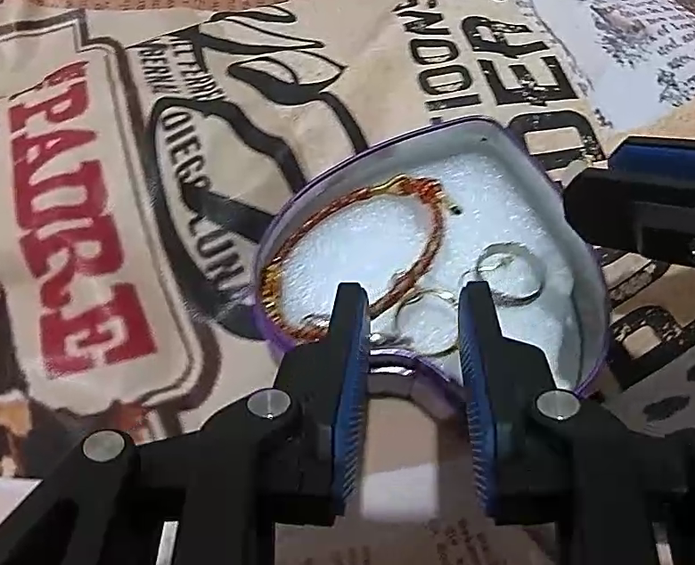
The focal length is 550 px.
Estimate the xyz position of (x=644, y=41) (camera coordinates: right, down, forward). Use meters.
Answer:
(0.151, -0.118, 0.229)

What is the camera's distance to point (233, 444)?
0.258 feet

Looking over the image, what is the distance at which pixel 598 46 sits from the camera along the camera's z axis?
0.233m

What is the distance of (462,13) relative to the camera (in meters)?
0.238

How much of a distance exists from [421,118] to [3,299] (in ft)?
0.569

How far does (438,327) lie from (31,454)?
0.127m

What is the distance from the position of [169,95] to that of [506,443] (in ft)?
0.616

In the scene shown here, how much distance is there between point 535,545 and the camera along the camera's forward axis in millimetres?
138

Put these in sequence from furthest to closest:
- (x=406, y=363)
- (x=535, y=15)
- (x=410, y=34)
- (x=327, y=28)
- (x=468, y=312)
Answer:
(x=327, y=28) → (x=535, y=15) → (x=410, y=34) → (x=406, y=363) → (x=468, y=312)

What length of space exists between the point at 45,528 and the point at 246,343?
0.378ft

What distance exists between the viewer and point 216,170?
0.623ft

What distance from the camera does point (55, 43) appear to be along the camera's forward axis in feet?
1.003

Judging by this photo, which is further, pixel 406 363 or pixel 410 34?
pixel 410 34

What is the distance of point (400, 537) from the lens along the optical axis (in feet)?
0.464

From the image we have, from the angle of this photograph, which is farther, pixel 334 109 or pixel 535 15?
pixel 535 15

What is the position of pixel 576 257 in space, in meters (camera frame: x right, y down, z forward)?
(0.069, -0.006, 0.156)

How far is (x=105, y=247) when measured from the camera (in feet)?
0.576

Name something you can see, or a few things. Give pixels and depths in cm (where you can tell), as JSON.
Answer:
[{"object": "red-and-gold cord bracelet", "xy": [434, 226]}, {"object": "newspaper-print bedspread", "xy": [461, 53], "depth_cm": 22.4}, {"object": "heart-shaped purple tin", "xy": [593, 301], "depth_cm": 14.7}]
